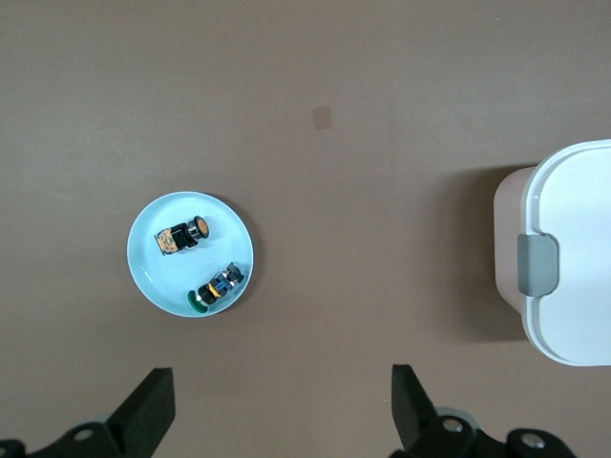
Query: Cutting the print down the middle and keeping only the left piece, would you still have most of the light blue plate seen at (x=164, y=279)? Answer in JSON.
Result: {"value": "yes"}
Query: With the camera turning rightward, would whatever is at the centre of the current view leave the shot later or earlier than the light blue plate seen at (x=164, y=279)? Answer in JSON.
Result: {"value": "later"}
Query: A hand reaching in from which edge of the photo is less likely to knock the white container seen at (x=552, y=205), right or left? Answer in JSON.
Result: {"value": "left"}
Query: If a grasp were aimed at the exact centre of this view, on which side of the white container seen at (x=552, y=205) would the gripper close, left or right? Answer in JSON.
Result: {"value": "left"}
